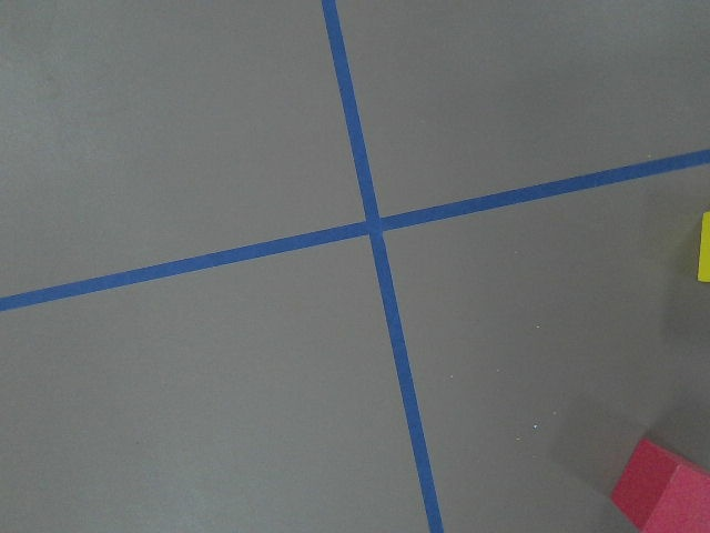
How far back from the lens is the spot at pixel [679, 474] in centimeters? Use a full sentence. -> The spot at pixel [679, 474] appears at a camera distance of 31.8 centimeters.
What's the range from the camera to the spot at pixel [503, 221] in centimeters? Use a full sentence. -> From where the picture was taken, the spot at pixel [503, 221] is about 36.9 centimeters away.
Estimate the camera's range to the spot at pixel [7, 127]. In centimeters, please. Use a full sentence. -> The spot at pixel [7, 127] has a depth from the camera of 38.3 centimeters.
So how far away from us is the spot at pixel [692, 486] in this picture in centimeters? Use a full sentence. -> Along the camera's viewing axis, the spot at pixel [692, 486] is 31.7 centimeters out.
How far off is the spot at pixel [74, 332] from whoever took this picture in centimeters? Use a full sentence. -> The z-distance from the camera to the spot at pixel [74, 332] is 38.5 centimeters.
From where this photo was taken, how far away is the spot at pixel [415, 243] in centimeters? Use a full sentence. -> The image puts the spot at pixel [415, 243] at a depth of 37.2 centimeters.
